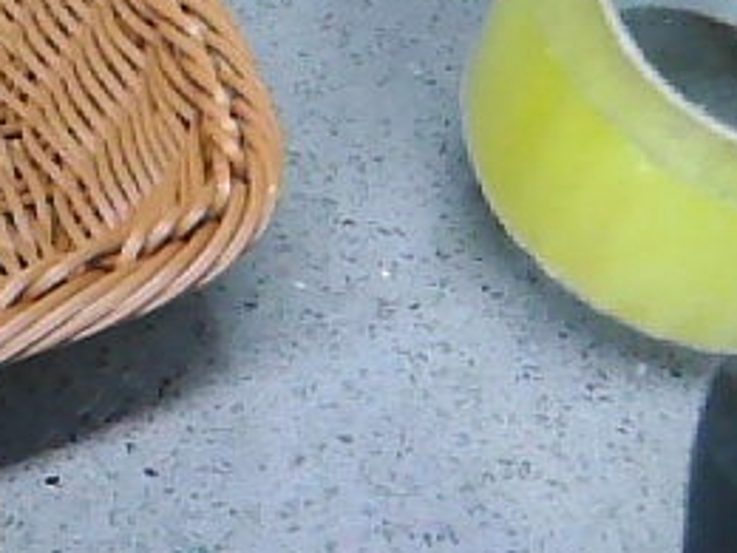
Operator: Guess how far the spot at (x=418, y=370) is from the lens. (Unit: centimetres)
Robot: about 31.1 centimetres
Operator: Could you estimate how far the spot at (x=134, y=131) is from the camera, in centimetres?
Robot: about 29.0 centimetres
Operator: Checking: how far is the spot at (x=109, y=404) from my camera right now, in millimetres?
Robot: about 299 millimetres
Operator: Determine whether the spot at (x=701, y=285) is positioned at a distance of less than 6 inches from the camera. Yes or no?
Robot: no
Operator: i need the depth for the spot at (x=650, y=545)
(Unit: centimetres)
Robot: about 29.1 centimetres
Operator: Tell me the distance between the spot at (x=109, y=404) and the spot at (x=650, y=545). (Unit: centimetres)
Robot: about 11.8 centimetres
